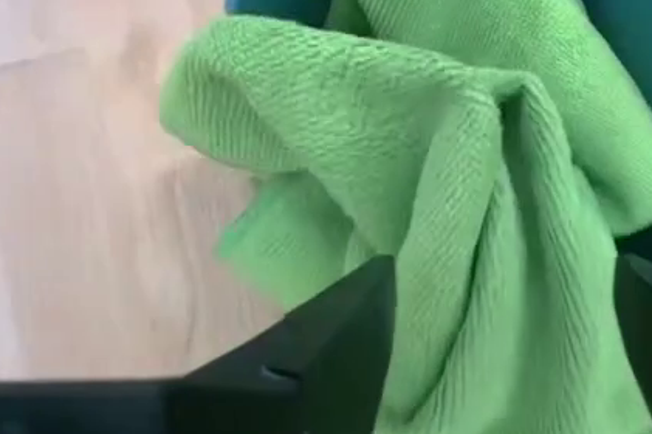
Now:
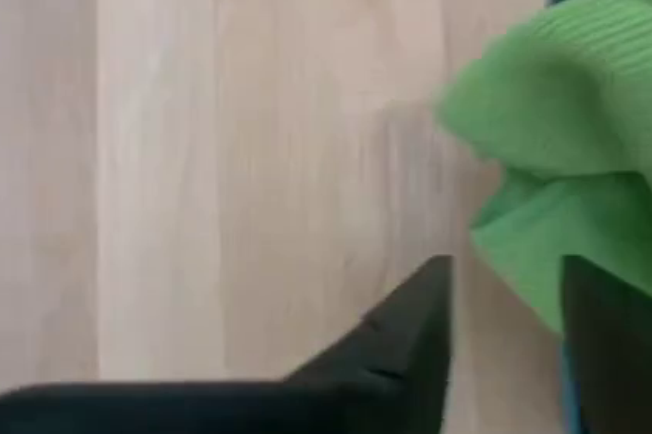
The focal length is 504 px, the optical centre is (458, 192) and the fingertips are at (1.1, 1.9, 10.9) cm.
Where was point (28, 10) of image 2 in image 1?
out of view
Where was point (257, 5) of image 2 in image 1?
[19, 101]
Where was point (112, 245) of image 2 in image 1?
out of view
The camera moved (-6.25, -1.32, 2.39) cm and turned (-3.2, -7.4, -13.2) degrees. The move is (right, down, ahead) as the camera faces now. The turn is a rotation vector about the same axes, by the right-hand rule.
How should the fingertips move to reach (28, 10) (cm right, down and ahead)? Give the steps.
Match in image 1: out of view, so can't triangulate
Depth by eye ≈ 20.6 cm
Right of the camera ≈ -17.8 cm
Down from the camera ≈ -7.5 cm
Offset = (right, down, depth) - fingertips = (-17.8, -7.5, 20.6) - (1.1, 1.9, 10.9) = (-18.9, -9.4, 9.7) cm
Between the fingers? no
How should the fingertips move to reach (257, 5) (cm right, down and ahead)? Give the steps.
Match in image 1: (19, 101)
Lens distortion: small
With the camera's turn undone = (19, 101) rotated by (3.2, 7.4, 13.2) degrees = (148, -2)
Disparity in x = 148 - 257 = -109 px
Pixels from centre = 148 - 458 = -310 px
Depth = (focal length · move right - pixels from centre · move ahead) / disparity = (504 · (-6.25) - (-310) · 2.39) / (-109) = (-3150 - (-740.9)) / (-109) = -2409.1 / (-109) = 22.1 cm
Right of the camera = (x - centre x) · depth / focal length = (257 - 458) · 22.1 / 504 = -8.8 cm
Down from the camera = (y - centre y) · depth / focal length = (5 - 192) · 22.1 / 504 = -8.2 cm
Offset = (right, down, depth) - fingertips = (-8.8, -8.2, 22.1) - (1.1, 1.9, 10.9) = (-9.9, -10.1, 11.2) cm
Between the fingers? no
